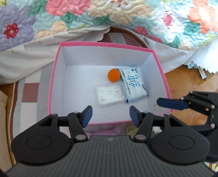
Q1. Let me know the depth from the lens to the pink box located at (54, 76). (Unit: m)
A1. The camera is 0.200 meters from the pink box located at (54, 76).

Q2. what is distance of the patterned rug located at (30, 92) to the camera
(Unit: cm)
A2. Somewhere near 25.6 centimeters.

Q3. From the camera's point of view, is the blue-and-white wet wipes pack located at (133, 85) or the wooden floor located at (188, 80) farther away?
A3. The wooden floor is the more distant one.

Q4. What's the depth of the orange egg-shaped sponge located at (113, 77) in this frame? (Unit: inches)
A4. It's about 12.3 inches away.

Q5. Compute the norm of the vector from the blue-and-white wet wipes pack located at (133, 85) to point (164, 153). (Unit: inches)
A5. Somewhere around 11.2 inches.

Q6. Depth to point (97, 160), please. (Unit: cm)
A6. It's about 4.1 centimeters away.

